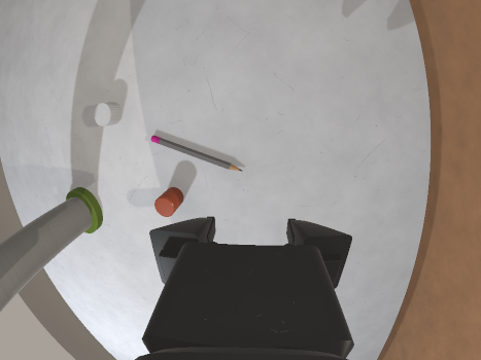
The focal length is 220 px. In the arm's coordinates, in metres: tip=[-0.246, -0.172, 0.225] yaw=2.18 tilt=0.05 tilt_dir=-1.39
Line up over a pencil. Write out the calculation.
Pencil: pixel (194, 153)
Spot straight below the gripper: (258, 165)
Offset right in the image ≈ -0.086 m
Offset up in the image ≈ 0.015 m
Image right, in the arm's axes = (cos(yaw), sin(yaw)) = (cos(2.18), sin(2.18)) = (-0.572, 0.820)
Image up, in the arm's axes = (-sin(yaw), cos(yaw)) = (-0.820, -0.572)
Move = offset right * image right + offset up * image up = -0.086 * (-0.572, 0.820) + 0.015 * (-0.820, -0.572) = (0.037, -0.079) m
New position = tip + move = (-0.246, -0.172) + (0.037, -0.079) = (-0.209, -0.251) m
Distance to move = sqrt(0.037^2 + (-0.079)^2) = 0.087 m
Already lined up (within 0.02 m)? 0.087 >= 0.02, so no
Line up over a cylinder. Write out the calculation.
Cylinder: pixel (169, 202)
Spot straight below the gripper: (258, 165)
Offset right in the image ≈ -0.115 m
Offset up in the image ≈ -0.044 m
Image right, in the arm's axes = (cos(yaw), sin(yaw)) = (cos(2.18), sin(2.18)) = (-0.572, 0.820)
Image up, in the arm's axes = (-sin(yaw), cos(yaw)) = (-0.820, -0.572)
Move = offset right * image right + offset up * image up = -0.115 * (-0.572, 0.820) + (-0.044) * (-0.820, -0.572) = (0.102, -0.069) m
New position = tip + move = (-0.246, -0.172) + (0.102, -0.069) = (-0.144, -0.241) m
Distance to move = sqrt(0.102^2 + (-0.069)^2) = 0.123 m
Already lined up (within 0.02 m)? 0.123 >= 0.02, so no
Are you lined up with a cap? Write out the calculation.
Cap: pixel (107, 113)
Spot straight below the gripper: (258, 165)
Offset right in the image ≈ -0.213 m
Offset up in the image ≈ 0.074 m
Image right, in the arm's axes = (cos(yaw), sin(yaw)) = (cos(2.18), sin(2.18)) = (-0.572, 0.820)
Image up, in the arm's axes = (-sin(yaw), cos(yaw)) = (-0.820, -0.572)
Move = offset right * image right + offset up * image up = -0.213 * (-0.572, 0.820) + 0.074 * (-0.820, -0.572) = (0.061, -0.217) m
New position = tip + move = (-0.246, -0.172) + (0.061, -0.217) = (-0.185, -0.389) m
Distance to move = sqrt(0.061^2 + (-0.217)^2) = 0.225 m
Lined up (within 0.02 m)? 0.225 >= 0.02, so no
